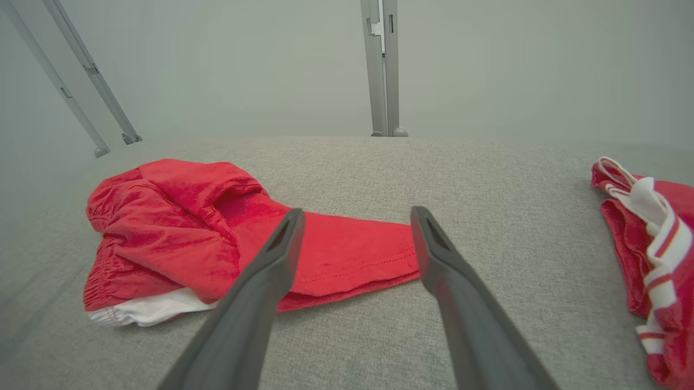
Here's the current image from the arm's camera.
From where the picture was taken, the point at (351,102) is about 701 mm away.
The camera is separated from the point at (166,265) by 185 mm.
The depth of the point at (437,346) is 162 mm.
The camera sees the point at (534,32) at a depth of 508 mm.
Seen from the camera, the point at (257,140) lies at a depth of 472 mm.
As the crow flies, the point at (351,102) to the point at (534,32) is 412 mm.
The z-distance from the camera to the point at (349,123) is 741 mm.
